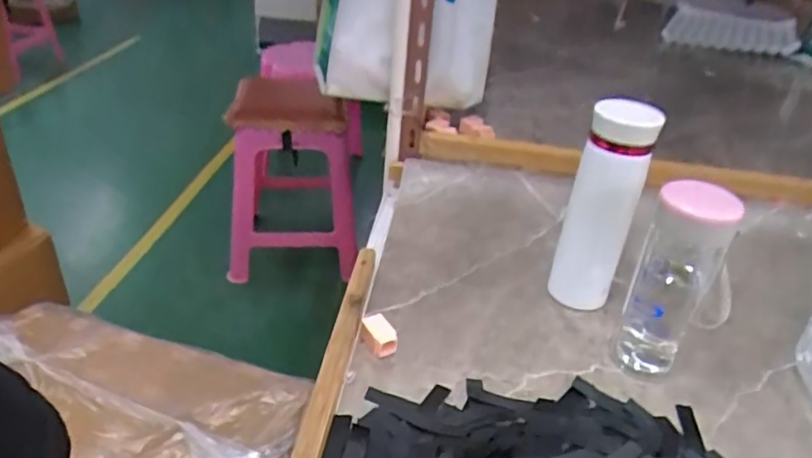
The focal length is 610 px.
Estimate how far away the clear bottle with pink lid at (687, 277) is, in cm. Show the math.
Opposite edges: (706, 181), (644, 373)
Physical size ≈ 18.5 cm
Size in the image = sqrt((706 - 644)^2 + (373 - 181)^2) = 202 px
Depth = focal length * physical size / size in the image = 610 * 18.5 / 202 = 55.9 cm
